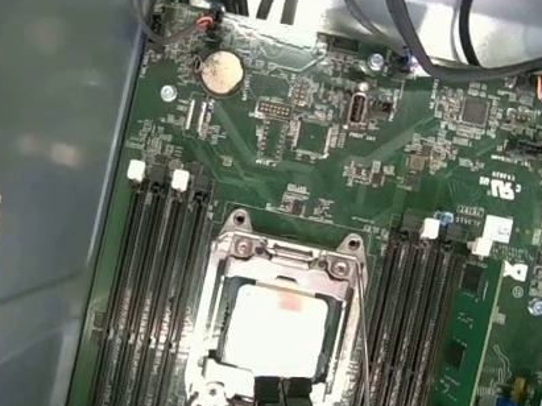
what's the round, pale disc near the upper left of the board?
A coin cell battery
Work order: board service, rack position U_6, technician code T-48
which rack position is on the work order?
The rack position is U_6.
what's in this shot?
An overhead view of a green server-style motherboard in a metal case, with a processor socket between two banks of memory slots and some cables along the top.
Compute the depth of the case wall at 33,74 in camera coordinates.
Looks like 0.15m.
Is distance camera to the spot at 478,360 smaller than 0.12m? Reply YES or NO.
NO
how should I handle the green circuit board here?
Ground yourself first and hold it by its edges, keeping off the components and contacts.
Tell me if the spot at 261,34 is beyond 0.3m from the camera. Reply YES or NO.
NO
